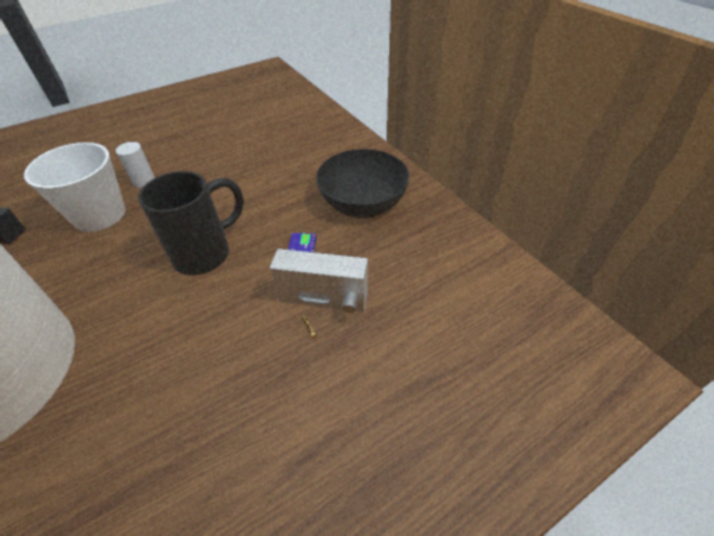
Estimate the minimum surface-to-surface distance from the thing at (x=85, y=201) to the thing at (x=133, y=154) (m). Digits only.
0.023
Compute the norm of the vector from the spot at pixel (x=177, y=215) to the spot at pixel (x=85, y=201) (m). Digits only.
0.161
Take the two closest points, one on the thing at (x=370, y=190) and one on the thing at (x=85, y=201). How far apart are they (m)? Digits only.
0.241
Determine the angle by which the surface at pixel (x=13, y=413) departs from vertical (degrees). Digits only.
1
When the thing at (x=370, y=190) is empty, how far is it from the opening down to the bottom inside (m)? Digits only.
0.034
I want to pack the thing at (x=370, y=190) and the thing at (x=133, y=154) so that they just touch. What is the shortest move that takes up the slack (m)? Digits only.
0.237
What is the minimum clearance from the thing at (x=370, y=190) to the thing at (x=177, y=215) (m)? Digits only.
0.089
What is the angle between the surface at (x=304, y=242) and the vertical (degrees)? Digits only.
90
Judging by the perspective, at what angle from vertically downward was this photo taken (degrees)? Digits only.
42
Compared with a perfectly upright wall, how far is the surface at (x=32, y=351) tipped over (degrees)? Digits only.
1
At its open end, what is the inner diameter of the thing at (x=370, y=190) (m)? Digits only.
0.113
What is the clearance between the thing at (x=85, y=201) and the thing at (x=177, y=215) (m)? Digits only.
0.088
